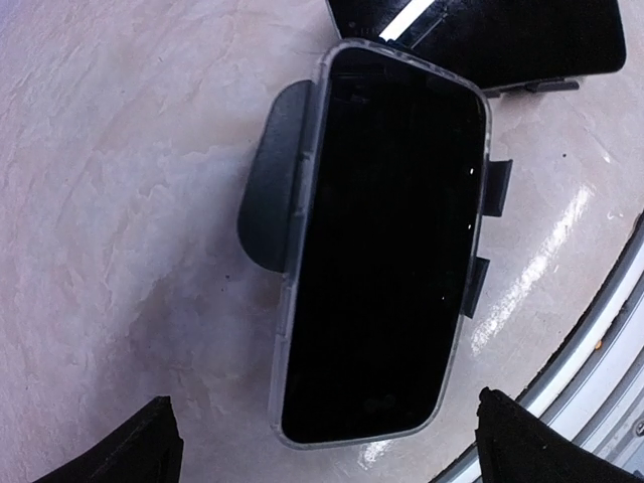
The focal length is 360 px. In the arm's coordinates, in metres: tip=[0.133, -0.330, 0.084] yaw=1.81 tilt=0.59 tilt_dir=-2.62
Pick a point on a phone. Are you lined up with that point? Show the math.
Phone: at (387, 210)
Where the gripper would land: (340, 391)
Error right in the picture ≈ 0.017 m
Error up in the picture ≈ 0.063 m
Picture right, in the arm's axes = (cos(yaw), sin(yaw)) = (cos(1.81), sin(1.81)) = (-0.237, 0.972)
Picture up, in the arm's axes = (-sin(yaw), cos(yaw)) = (-0.972, -0.237)
Move = error right × picture right + error up × picture up = 0.017 × (-0.237, 0.972) + 0.063 × (-0.972, -0.237) = (-0.065, 0.002) m
Goal = tip + move = (0.133, -0.330) + (-0.065, 0.002) = (0.068, -0.328) m
Length of the move = √((-0.065)² + 0.002²) = 0.065 m
Lined up (within 0.02 m)? 0.065 ≥ 0.02, so no
